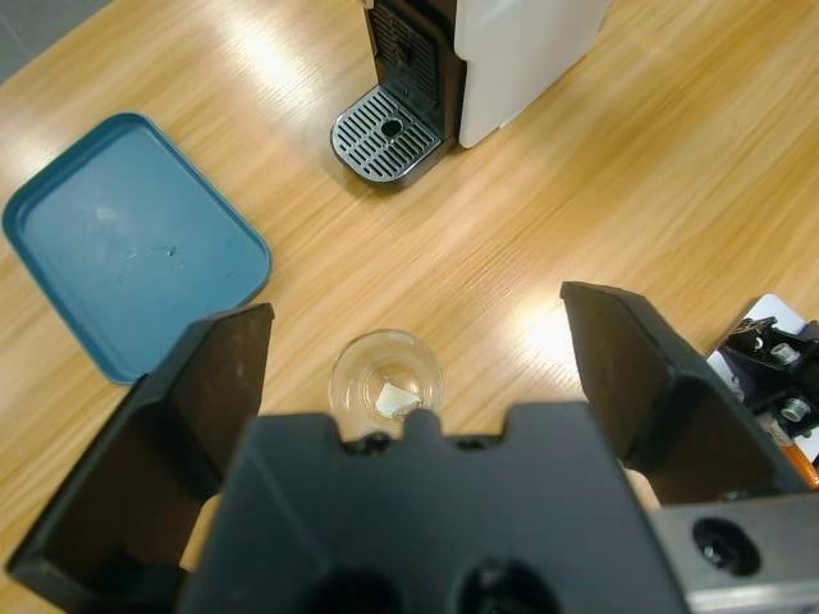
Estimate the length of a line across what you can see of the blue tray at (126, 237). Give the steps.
Physical size ≈ 17.0 cm
Edges: (52, 303), (210, 185)
Apparent size = sqrt((210 - 52)^2 + (303 - 185)^2) = 197 px
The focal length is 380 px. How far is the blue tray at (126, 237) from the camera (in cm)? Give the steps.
Depth = focal length * physical size / apparent size = 380 * 17.0 / 197 = 32.8 cm
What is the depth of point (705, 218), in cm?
33.9
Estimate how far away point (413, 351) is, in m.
0.316
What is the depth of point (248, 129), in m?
0.360
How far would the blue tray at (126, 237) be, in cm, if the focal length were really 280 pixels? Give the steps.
Depth = focal length * physical size / apparent size = 280 * 17.0 / 197 = 24.2 cm
